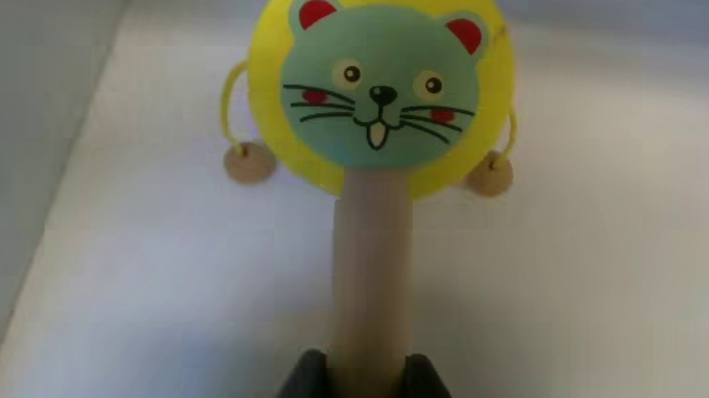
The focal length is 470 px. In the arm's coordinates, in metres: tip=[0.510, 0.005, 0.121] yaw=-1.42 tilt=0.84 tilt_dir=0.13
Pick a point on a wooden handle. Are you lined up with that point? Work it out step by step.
Wooden handle: at (370, 278)
Where the gripper would land if lowered straight down: (365, 361)
Error right in the image ≈ 0.000 m
Error up in the image ≈ 0.015 m
Image right, in the arm's axes = (cos(yaw), sin(yaw)) = (cos(-1.42), sin(-1.42)) = (0.150, -0.989)
Image up, in the arm's axes = (-sin(yaw), cos(yaw)) = (0.989, 0.150)
Move = error right · image right + error up · image up = 0.000 · (0.150, -0.989) + 0.015 · (0.989, 0.150) = (0.015, 0.002) m
Goal = tip + move = (0.510, 0.005) + (0.015, 0.002) = (0.525, 0.007) m
Length of the move = √(0.015² + 0.002²) = 0.015 m
Lined up (within 0.02 m)? 0.015 < 0.02, so yes
